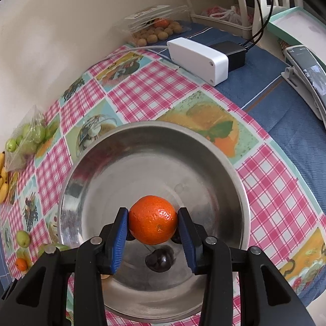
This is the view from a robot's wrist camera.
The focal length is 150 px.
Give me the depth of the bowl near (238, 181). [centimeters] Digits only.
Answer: 12.3
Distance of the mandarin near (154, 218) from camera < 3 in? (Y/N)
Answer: N
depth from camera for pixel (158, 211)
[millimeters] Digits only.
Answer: 106
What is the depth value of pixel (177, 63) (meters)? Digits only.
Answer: 0.239
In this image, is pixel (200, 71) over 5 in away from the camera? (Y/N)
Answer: Y
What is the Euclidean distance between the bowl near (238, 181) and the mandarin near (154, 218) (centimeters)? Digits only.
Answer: 7.8
